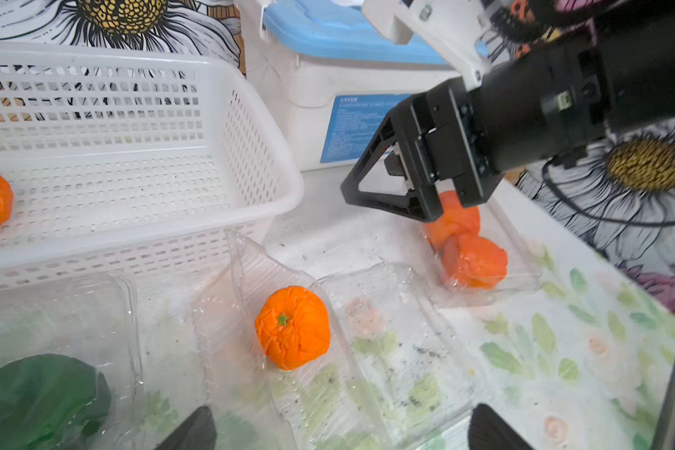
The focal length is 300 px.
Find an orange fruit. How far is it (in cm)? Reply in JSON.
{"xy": [472, 258], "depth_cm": 33.6}
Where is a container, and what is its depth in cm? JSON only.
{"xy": [330, 75], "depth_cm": 34.3}
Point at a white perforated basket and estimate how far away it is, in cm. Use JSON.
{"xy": [137, 145], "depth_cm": 38.1}
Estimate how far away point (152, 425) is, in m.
0.224
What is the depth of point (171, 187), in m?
0.364
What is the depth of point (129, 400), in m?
0.229
